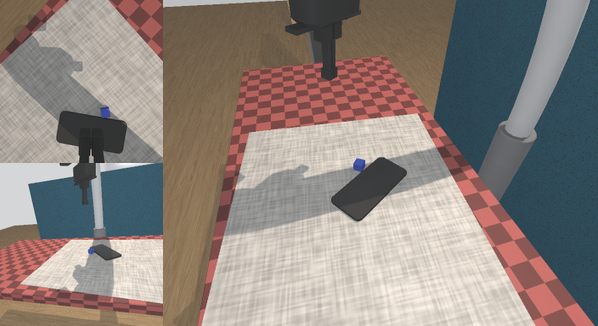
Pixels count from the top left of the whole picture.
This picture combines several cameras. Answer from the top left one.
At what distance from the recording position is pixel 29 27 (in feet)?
1.164

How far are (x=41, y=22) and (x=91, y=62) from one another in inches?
6.05

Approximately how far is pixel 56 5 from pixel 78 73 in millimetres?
169

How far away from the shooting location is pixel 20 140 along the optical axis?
36.3cm

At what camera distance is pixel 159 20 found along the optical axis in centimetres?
32.6

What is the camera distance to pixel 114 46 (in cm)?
33.6

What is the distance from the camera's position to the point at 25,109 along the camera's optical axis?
36.0 centimetres

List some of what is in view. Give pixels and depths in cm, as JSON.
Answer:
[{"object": "phone", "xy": [81, 120], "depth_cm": 34.0}, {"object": "block", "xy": [105, 112], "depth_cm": 32.2}]

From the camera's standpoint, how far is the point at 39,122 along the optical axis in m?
0.358

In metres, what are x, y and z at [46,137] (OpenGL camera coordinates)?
(-0.086, -0.137, -0.357)

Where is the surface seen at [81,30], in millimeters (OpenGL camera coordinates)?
(1, 121, -342)

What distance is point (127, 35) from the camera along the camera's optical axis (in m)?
0.333

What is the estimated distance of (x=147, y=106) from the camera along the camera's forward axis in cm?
33.2

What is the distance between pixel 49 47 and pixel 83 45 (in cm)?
8.3

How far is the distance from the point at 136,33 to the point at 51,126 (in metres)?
0.301
